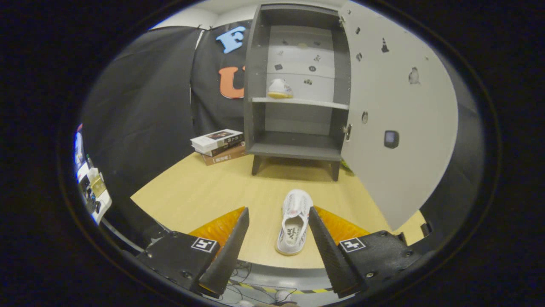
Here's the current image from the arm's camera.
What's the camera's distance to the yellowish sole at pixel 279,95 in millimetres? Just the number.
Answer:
411
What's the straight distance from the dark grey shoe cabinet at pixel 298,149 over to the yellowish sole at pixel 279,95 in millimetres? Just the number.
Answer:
237
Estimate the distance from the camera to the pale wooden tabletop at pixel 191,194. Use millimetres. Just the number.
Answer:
410
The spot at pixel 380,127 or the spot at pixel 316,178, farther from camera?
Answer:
spot at pixel 316,178
